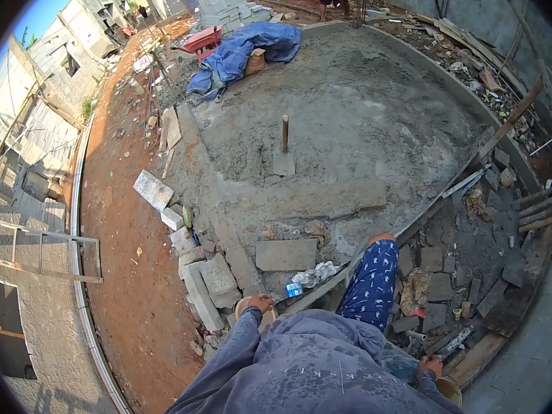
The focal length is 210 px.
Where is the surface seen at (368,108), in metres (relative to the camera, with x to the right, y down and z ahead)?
(0.898, -0.981, 1.798)

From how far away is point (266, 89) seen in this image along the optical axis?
6.888 feet

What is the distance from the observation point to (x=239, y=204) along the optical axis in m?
1.530

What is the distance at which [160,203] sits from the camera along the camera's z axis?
1.903 metres

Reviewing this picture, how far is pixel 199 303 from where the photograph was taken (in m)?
1.393

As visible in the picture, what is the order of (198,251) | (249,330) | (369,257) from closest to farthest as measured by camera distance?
(249,330)
(369,257)
(198,251)

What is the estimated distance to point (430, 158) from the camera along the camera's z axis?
148.8 cm

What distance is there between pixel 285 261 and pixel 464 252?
1.435 meters

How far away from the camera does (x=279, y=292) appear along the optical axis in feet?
4.426

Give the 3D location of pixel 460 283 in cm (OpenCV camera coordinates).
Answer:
(139.3, 57.3, 107.2)

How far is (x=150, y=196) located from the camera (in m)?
2.008

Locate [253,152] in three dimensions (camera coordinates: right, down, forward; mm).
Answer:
(-179, -428, 1619)

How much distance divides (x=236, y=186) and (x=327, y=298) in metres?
1.071

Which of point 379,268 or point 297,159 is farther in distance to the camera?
point 297,159

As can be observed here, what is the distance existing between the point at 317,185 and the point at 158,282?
1673mm

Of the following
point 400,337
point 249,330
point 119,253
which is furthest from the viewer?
point 119,253

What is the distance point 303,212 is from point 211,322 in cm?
104.5

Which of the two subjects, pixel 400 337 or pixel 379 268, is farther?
pixel 400 337

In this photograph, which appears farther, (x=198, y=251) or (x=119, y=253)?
(x=119, y=253)

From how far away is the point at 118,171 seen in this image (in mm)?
2456

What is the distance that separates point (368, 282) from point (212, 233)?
1.348 meters

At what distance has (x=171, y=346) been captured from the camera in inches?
57.61

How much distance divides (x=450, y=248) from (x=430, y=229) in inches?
10.38
